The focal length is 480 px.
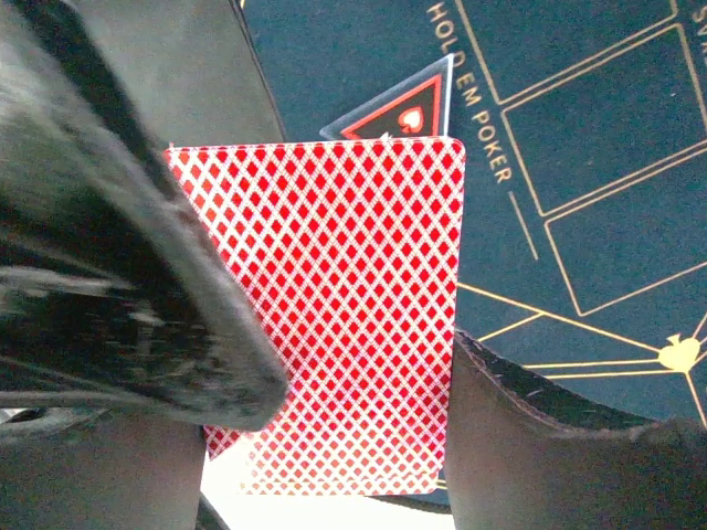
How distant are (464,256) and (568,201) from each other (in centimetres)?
6.0

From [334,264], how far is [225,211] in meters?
0.026

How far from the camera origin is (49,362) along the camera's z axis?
6.4 centimetres

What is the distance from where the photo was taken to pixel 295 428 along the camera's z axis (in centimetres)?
8.3

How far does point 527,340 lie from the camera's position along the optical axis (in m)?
0.278

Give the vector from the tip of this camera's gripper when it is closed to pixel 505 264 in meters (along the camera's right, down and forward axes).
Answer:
(0.092, -0.018, 0.116)

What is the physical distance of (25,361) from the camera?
6.3cm

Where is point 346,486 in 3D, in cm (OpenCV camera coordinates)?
(-0.2, 6.0, 12.8)

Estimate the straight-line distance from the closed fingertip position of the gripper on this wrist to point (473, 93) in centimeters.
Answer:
15.4

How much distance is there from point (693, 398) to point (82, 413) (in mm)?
328

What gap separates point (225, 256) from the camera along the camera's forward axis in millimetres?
103

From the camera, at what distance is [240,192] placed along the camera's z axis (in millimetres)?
99

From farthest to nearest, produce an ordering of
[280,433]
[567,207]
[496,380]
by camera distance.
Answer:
[567,207], [496,380], [280,433]

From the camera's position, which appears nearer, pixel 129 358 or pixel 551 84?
pixel 129 358

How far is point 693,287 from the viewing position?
0.270 metres

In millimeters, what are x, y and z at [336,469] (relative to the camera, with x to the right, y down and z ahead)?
(-5, 54, 125)

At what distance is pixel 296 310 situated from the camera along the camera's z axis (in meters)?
0.109

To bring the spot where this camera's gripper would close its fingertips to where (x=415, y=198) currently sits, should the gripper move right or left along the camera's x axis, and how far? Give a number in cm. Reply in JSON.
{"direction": "right", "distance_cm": 2.3}

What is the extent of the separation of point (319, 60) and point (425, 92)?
0.180ft

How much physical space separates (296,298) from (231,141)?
6.9cm

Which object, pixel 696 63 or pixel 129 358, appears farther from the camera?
pixel 696 63

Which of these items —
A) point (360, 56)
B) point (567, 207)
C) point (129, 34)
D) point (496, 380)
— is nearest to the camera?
point (496, 380)

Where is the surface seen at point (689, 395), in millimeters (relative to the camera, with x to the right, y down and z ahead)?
(196, 76, 288)

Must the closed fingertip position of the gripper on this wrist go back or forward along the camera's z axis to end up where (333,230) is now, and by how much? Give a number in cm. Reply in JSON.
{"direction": "back", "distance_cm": 4.6}

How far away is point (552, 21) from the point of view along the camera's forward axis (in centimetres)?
23.1

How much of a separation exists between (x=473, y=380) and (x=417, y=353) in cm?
1.7

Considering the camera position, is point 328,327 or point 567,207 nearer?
point 328,327
